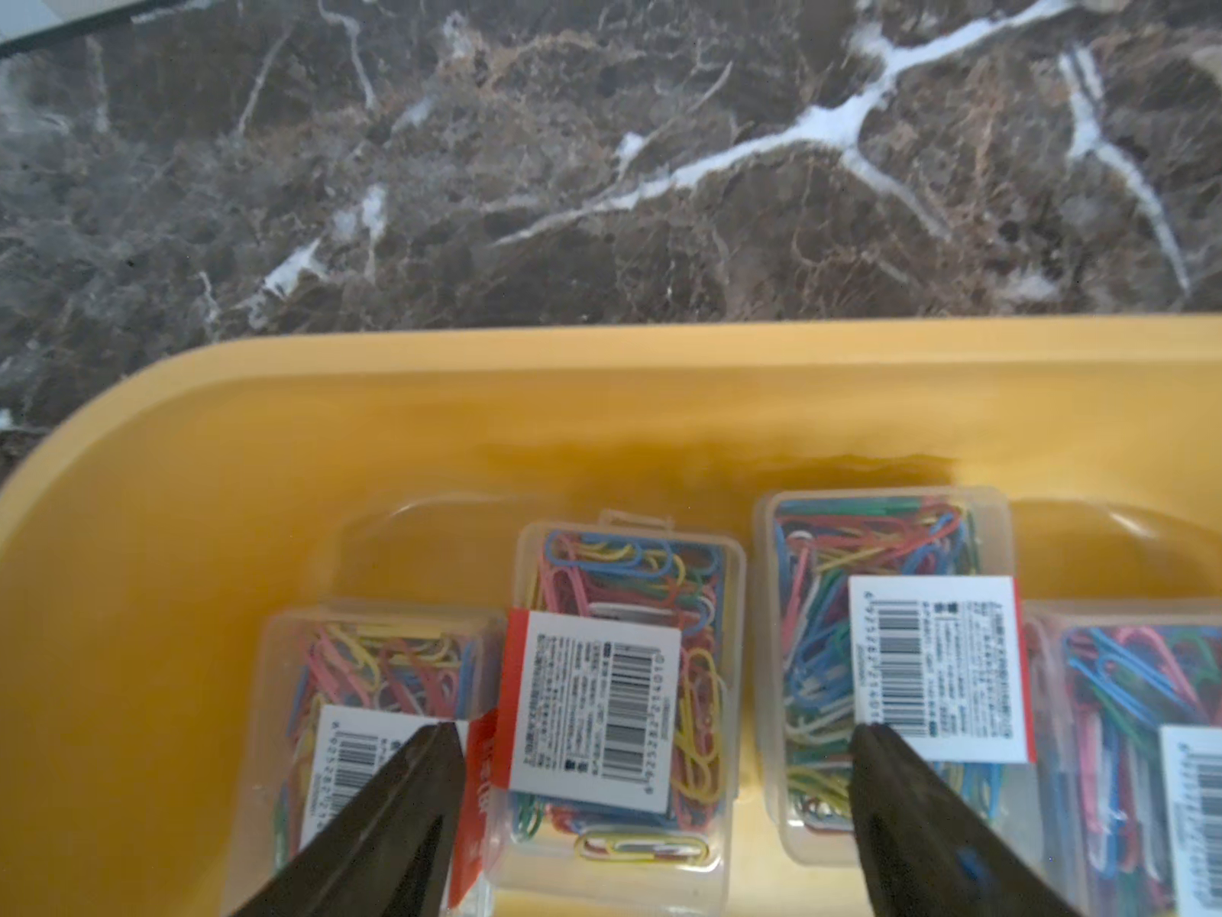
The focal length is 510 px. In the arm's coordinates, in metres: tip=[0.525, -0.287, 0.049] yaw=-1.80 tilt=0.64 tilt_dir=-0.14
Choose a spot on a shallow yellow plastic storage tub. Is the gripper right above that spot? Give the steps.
Shallow yellow plastic storage tub: at (1186, 447)
Going straight down, the gripper lands at: (654, 737)
Gap right in the image ≈ 0.100 m
Gap up in the image ≈ 0.051 m
Image right, in the arm's axes = (cos(yaw), sin(yaw)) = (cos(-1.80), sin(-1.80)) = (-0.227, -0.974)
Image up, in the arm's axes = (-sin(yaw), cos(yaw)) = (0.974, -0.227)
Move = gap right · image right + gap up · image up = 0.100 · (-0.227, -0.974) + 0.051 · (0.974, -0.227) = (0.027, -0.109) m
New position = tip + move = (0.525, -0.287) + (0.027, -0.109) = (0.552, -0.396) m
Length of the move = √(0.027² + (-0.109)²) = 0.112 m
Lined up (within 0.02 m)? 0.112 ≥ 0.02, so no
